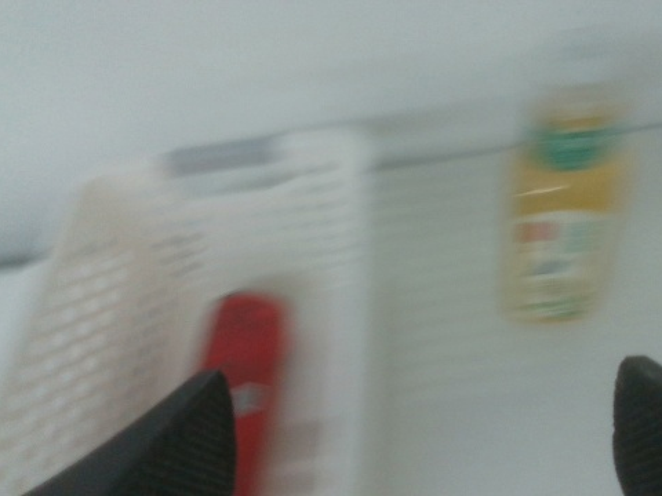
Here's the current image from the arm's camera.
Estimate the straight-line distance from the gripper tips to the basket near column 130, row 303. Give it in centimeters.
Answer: Around 33.3 cm.
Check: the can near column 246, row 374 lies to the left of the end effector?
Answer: Yes.
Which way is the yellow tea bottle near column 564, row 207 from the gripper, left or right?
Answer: Right.
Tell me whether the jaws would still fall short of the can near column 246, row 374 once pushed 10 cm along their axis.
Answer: Yes.
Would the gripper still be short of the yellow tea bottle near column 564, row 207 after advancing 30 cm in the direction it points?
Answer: No.
